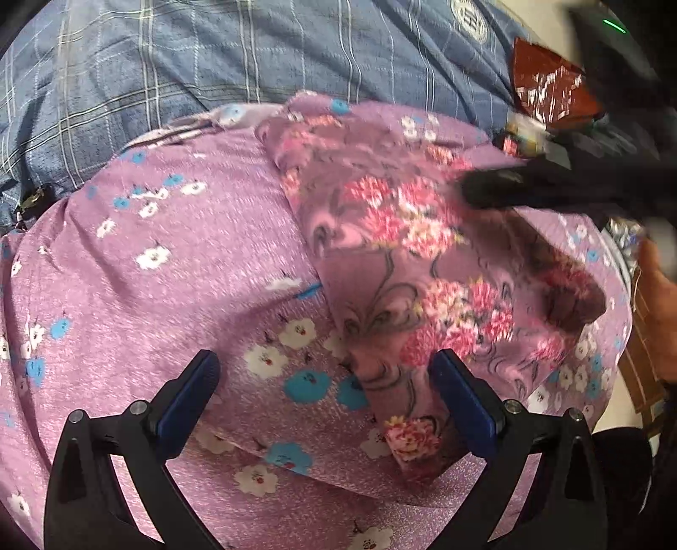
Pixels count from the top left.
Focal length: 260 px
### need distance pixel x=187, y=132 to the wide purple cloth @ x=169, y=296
22.3cm.

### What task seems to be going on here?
Grippers seem to be handling or folding floral fabric.

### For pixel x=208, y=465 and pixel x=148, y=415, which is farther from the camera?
Pixel x=208, y=465.

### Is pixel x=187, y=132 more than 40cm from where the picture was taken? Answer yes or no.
No.

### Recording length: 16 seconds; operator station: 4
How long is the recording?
The recording is 16 seconds long.

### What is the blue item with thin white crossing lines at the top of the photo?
Plaid cloth

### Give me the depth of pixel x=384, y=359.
11.0cm.

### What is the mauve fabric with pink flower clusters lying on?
It is lying on a lilac fabric with white and blue flowers.

